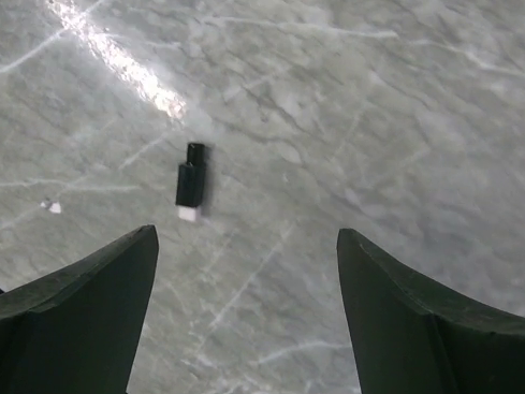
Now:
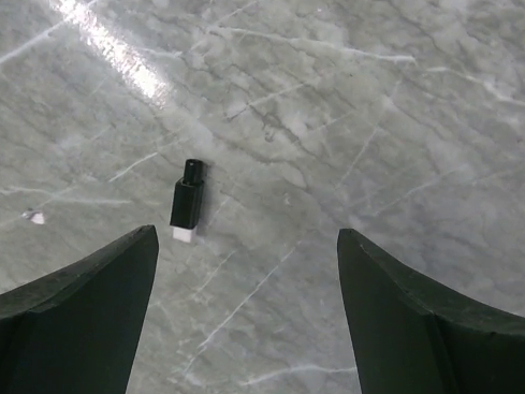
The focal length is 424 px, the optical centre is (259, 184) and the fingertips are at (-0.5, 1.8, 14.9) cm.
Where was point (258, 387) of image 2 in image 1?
[268, 365]
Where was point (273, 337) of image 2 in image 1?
[279, 314]
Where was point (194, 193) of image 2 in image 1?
[197, 176]
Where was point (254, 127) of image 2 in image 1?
[250, 108]
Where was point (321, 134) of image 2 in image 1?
[313, 112]
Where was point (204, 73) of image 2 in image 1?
[201, 61]
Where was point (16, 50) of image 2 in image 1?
[31, 52]
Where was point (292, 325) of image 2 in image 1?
[297, 302]
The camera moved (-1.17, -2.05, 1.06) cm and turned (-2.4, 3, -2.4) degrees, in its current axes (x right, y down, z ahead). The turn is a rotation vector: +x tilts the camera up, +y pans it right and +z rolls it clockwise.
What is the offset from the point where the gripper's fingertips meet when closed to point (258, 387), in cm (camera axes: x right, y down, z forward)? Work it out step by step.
Same point in image 1: (268, 365)
Lens distortion: small
Corrected for the turn = (268, 365) rotated by (2.4, -3, 2.4) degrees = (239, 344)
Shift in y = 344 - 387 = -43 px
Pixels from centre = 344 - 184 = 160 px
Depth = (focal length * move down - pixels from centre * move ahead) / shift = (424 * (-2.05) - 160 * 1.06) / (-43) = (-869.2 - 169.6) / (-43) = -1038.8 / (-43) = 24.2 cm
Right of the camera = (x - centre x) * depth / focal length = (258 - 259) * 24.2 / 424 = -0.1 cm
Down from the camera = (y - centre y) * depth / focal length = (387 - 184) * 24.2 / 424 = 11.6 cm
From the fingertips = (right, down, depth) - fingertips = (-0.1, 11.6, 24.2) - (-0.5, 1.8, 14.9) = (0.4, 9.8, 9.3) cm
Is that point where the fingertips would close? no
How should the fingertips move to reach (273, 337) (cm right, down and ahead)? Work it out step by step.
Same point in image 1: (279, 314)
Lens distortion: small
Corrected for the turn = (279, 314) rotated by (2.4, -3, 2.4) degrees = (252, 295)
Shift in y = 295 - 337 = -42 px
Pixels from centre = 295 - 184 = 111 px
Depth = (focal length * move down - pixels from centre * move ahead) / shift = (424 * (-2.05) - 111 * 1.06) / (-42) = (-869.2 - 117.66) / (-42) = -986.86 / (-42) = 23.5 cm
Right of the camera = (x - centre x) * depth / focal length = (273 - 259) * 23.5 / 424 = 0.8 cm
Down from the camera = (y - centre y) * depth / focal length = (337 - 184) * 23.5 / 424 = 8.5 cm
From the fingertips = (right, down, depth) - fingertips = (0.8, 8.5, 23.5) - (-0.5, 1.8, 14.9) = (1.3, 6.7, 8.6) cm
Is that point where the fingertips would close? no
